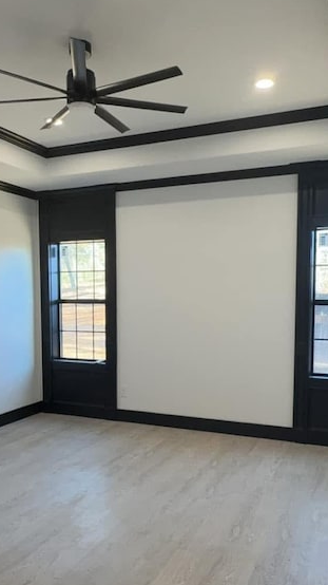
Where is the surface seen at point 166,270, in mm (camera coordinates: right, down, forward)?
(18, -211, 5420)

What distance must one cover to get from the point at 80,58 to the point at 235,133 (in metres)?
1.89

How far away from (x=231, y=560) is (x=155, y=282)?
3.25m

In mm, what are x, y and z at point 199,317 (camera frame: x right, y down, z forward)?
(374, 282, 5260)

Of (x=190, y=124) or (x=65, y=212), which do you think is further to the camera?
(x=65, y=212)

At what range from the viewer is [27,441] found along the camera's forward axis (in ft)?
16.0

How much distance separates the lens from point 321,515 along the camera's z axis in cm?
321

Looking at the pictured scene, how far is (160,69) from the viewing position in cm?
354

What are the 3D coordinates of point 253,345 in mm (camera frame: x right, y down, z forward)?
(899, 555, 5009)

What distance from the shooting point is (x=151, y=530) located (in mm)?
3011

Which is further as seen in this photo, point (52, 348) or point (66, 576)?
point (52, 348)

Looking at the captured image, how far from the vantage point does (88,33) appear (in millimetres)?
2982

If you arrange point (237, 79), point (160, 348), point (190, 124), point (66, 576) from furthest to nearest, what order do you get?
1. point (160, 348)
2. point (190, 124)
3. point (237, 79)
4. point (66, 576)

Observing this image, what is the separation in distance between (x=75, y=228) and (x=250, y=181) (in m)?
2.11

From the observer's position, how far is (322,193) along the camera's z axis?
15.6ft

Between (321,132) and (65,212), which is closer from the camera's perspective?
(321,132)

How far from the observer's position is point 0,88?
3641mm

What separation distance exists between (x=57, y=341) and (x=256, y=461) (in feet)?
9.77

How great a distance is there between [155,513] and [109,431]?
6.83 feet

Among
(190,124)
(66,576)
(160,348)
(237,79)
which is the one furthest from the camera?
(160,348)

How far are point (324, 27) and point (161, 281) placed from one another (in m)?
3.00

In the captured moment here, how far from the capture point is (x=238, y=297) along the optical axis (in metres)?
5.08

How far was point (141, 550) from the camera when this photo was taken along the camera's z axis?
2.77m
